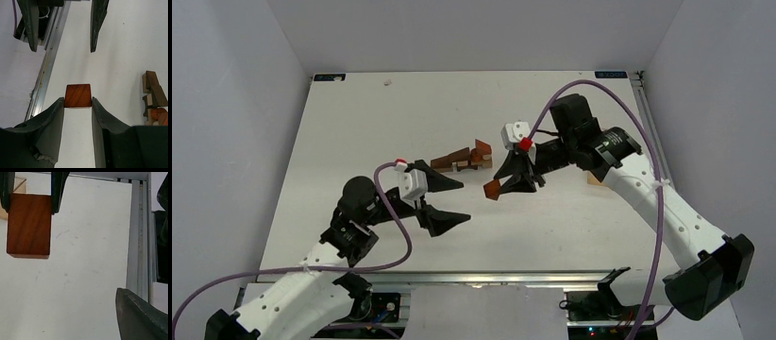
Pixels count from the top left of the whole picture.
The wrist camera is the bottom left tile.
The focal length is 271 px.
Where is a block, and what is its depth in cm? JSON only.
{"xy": [30, 225], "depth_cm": 18.7}
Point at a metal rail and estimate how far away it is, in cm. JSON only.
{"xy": [139, 254], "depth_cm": 52.2}
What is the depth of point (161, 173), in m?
0.711
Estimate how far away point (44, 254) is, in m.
0.186
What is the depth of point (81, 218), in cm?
59.1
